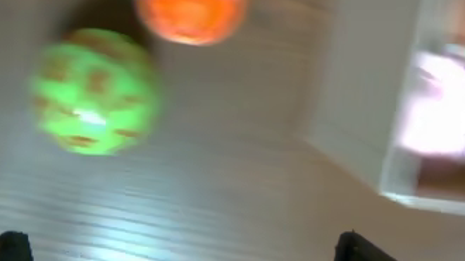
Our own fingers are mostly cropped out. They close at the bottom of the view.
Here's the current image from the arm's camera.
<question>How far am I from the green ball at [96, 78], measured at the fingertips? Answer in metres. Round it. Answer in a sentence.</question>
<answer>From the end effector fingertips to the green ball at [96, 78] it is 0.13 metres.</answer>
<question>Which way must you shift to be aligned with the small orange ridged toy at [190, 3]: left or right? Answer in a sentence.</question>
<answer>To grasp the small orange ridged toy at [190, 3], the jaws have to slide right.</answer>
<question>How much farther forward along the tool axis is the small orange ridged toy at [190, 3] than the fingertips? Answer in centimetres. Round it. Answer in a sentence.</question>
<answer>The approach depth from the fingertips to the small orange ridged toy at [190, 3] is about 18 centimetres.</answer>
